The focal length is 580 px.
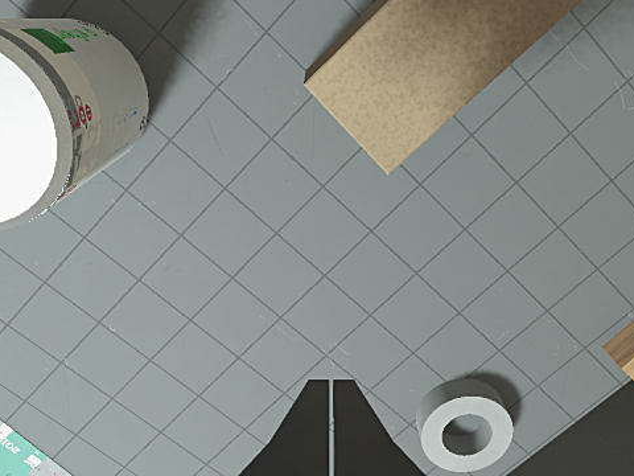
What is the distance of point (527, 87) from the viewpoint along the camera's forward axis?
1.006ft

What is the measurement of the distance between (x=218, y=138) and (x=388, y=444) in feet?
0.722

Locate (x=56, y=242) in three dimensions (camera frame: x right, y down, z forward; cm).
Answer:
(-14.8, 0.3, 33.7)

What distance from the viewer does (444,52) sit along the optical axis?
0.761 feet

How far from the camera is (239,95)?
30.8cm

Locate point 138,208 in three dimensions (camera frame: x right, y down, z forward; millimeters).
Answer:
(-100, -17, 330)

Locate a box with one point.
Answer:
[422,65]

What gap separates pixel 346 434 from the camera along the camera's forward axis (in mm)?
137

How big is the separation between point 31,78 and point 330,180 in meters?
0.164

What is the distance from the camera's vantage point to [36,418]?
0.379m

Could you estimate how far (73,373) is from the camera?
1.204ft

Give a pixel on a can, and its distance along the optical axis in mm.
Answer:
(16, 115), 203 mm

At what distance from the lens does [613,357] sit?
0.350 m

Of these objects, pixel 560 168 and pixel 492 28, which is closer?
pixel 492 28

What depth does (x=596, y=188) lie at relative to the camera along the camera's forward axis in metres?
0.326

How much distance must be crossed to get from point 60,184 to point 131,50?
0.115m

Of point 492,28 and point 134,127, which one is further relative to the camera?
point 134,127

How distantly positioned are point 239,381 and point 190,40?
20.4 centimetres

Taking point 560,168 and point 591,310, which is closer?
point 560,168
